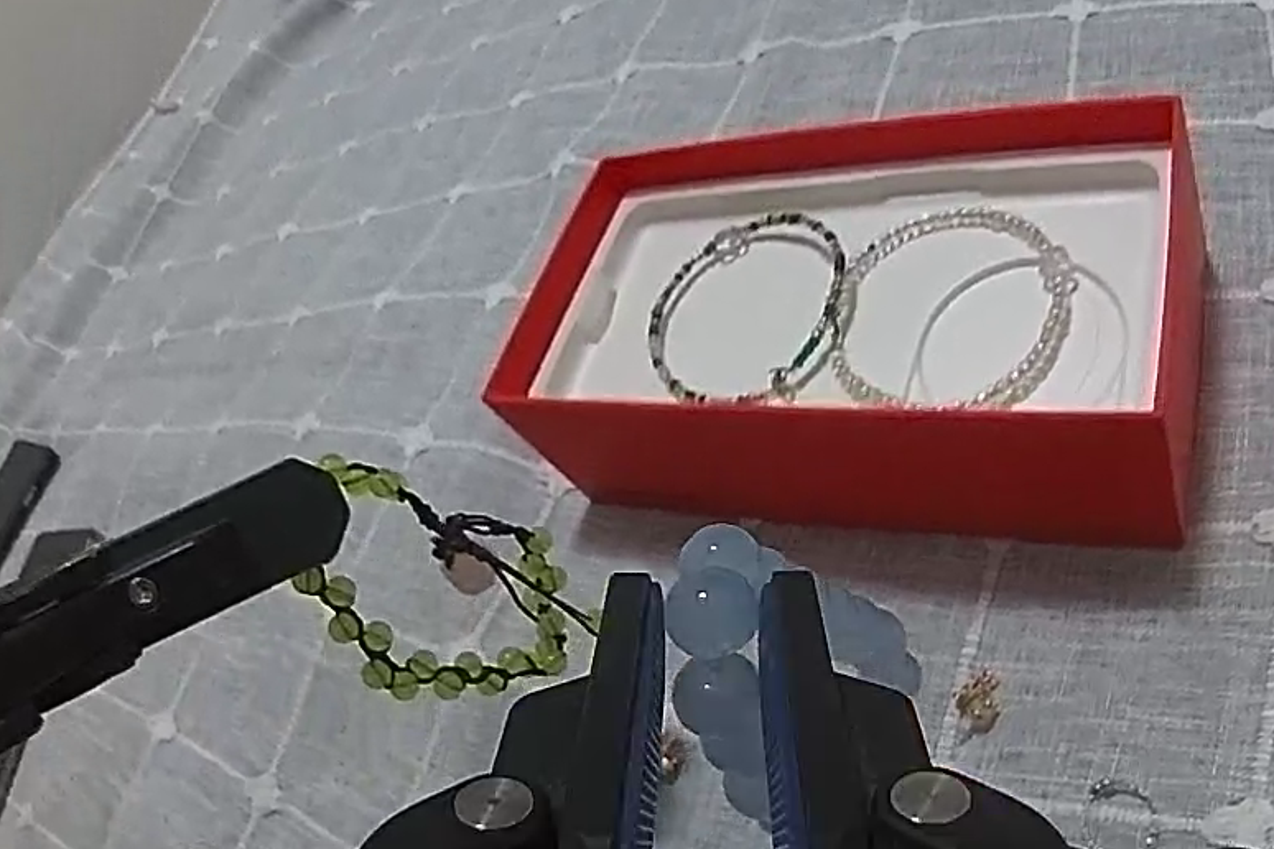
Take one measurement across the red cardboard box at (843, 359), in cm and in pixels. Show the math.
Real size: about 10.9 cm
Endpoints: (837, 524), (853, 124)
Size in the image = sqrt((853 - 837)^2 + (524 - 124)^2) = 400 px
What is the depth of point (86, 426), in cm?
53.0
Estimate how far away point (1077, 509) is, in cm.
21.4
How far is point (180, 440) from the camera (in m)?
0.457
